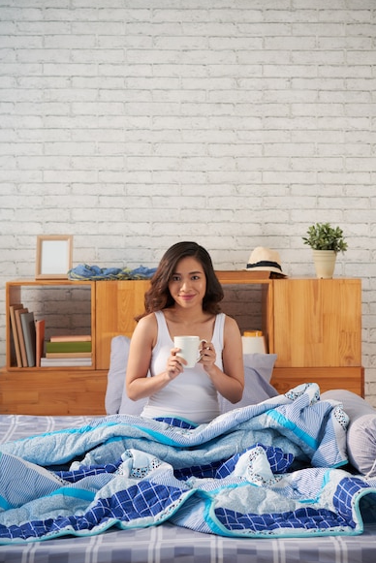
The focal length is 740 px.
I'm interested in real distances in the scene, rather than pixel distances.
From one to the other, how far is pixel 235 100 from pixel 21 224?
138 centimetres

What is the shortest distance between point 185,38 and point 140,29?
26 centimetres

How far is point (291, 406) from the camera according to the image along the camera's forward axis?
79.4 inches

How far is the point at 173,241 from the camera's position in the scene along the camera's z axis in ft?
13.5

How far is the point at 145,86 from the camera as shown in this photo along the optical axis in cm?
410

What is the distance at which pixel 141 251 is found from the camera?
4115 millimetres

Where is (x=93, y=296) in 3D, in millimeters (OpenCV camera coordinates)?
(-477, 73, 3710)

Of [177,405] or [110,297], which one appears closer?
[177,405]

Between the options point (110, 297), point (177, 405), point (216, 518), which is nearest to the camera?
point (216, 518)

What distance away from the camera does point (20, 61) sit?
161 inches

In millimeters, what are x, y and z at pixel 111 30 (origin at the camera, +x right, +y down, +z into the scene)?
(-424, -1400, 4088)

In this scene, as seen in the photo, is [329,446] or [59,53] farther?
[59,53]

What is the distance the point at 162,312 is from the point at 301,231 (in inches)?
66.7

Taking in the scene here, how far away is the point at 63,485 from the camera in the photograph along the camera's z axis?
1753 mm

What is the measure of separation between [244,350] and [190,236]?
2.57 ft

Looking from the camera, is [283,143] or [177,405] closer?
[177,405]

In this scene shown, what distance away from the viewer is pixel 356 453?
195 centimetres

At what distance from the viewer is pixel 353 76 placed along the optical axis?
4.14m

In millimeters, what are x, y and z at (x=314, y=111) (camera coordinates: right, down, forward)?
(711, -954, 4132)

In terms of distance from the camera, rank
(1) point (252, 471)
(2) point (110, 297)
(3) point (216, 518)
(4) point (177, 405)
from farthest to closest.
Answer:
1. (2) point (110, 297)
2. (4) point (177, 405)
3. (1) point (252, 471)
4. (3) point (216, 518)

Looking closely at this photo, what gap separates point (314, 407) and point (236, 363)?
0.62 metres

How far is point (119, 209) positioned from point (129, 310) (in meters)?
0.67

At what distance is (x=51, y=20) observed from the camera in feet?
13.4
